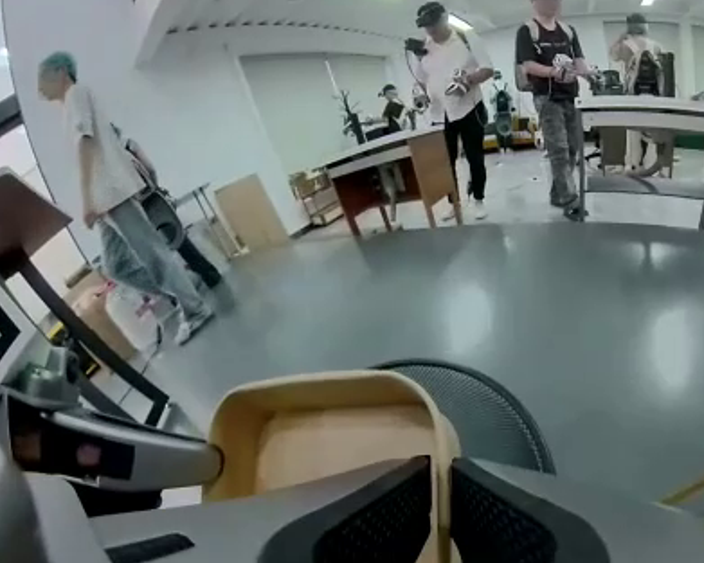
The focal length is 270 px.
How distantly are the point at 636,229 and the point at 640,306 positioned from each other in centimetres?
49.4

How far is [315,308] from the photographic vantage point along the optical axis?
3.559ft

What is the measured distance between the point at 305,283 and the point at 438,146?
96.3 centimetres

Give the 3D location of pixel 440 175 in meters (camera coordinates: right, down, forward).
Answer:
(0.433, -0.572, 1.379)

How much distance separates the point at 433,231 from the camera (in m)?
1.288

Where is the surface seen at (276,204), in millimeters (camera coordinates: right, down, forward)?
(-1009, -1016, 3771)

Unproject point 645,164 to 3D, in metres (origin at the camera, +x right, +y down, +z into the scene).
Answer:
(2.597, -1.298, 1.601)

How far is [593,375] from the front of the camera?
1.170 feet

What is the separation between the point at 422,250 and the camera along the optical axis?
1.139 m

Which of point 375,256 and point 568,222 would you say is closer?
point 568,222

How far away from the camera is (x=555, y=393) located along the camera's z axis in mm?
373

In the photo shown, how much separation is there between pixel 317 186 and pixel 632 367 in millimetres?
4153

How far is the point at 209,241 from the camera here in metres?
2.791

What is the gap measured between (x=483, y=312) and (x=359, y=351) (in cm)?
35.2

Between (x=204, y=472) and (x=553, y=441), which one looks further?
(x=553, y=441)

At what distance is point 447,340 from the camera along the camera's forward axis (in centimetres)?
62.1

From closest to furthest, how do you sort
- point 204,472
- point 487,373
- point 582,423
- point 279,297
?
1. point 204,472
2. point 582,423
3. point 487,373
4. point 279,297

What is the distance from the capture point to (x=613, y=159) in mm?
2092

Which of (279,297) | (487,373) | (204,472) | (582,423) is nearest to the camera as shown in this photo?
(204,472)

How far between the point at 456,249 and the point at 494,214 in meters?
1.332

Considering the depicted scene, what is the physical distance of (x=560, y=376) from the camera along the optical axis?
0.392 m

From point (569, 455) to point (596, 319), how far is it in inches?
13.75
